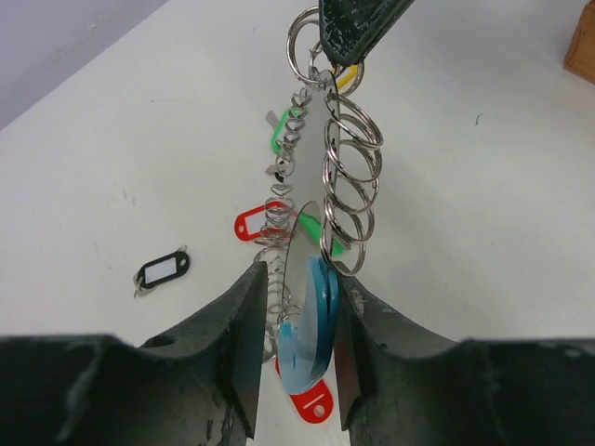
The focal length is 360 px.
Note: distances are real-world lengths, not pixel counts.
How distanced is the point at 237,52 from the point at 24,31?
27.5cm

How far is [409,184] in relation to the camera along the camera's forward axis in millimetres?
251

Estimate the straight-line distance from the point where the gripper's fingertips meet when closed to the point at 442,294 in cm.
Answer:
11.1

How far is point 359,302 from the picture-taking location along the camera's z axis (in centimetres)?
9.9

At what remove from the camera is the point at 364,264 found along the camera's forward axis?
24.0cm

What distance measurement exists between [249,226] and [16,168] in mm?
340

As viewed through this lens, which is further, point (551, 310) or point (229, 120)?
point (229, 120)

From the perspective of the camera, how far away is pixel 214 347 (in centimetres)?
6.8

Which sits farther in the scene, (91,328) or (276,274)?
(91,328)

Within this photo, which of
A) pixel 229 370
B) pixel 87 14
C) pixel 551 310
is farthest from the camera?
pixel 87 14

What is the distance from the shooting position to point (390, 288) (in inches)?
8.98

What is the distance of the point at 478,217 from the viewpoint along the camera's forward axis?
227 millimetres

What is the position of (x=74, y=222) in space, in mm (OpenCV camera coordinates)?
(-225, 0, 354)

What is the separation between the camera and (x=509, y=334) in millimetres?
197

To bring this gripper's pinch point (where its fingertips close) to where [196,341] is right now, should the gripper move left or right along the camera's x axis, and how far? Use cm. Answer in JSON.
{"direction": "left", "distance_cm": 1.9}

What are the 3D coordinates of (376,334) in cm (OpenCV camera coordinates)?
(1.6, 2.4, 7.7)

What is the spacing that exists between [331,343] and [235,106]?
0.911 feet

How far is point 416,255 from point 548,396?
0.207 meters

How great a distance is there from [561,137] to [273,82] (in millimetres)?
232

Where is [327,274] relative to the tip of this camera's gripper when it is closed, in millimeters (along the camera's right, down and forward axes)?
(11, -2, -27)

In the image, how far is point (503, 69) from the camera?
26.1cm

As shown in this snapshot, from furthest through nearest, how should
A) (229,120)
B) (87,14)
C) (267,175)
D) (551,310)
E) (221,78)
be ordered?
(87,14) → (221,78) → (229,120) → (267,175) → (551,310)

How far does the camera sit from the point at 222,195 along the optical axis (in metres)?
0.304

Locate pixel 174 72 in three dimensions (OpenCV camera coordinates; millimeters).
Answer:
(-141, -164, 394)

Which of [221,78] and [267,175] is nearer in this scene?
[267,175]

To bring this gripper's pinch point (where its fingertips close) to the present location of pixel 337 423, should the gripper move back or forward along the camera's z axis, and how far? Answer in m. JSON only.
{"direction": "forward", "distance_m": 0.059}

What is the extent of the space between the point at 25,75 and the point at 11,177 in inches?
5.59
